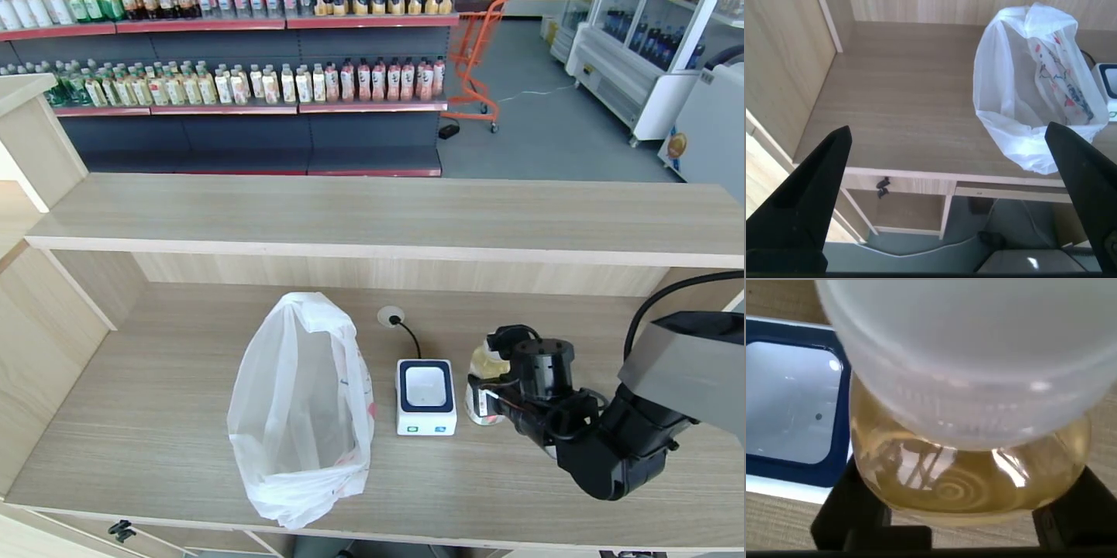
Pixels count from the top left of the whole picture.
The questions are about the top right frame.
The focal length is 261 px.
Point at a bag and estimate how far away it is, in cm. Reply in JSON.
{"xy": [1036, 85], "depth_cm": 53.1}
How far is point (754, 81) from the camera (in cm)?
36.2
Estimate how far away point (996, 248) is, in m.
1.019
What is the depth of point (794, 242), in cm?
8.2
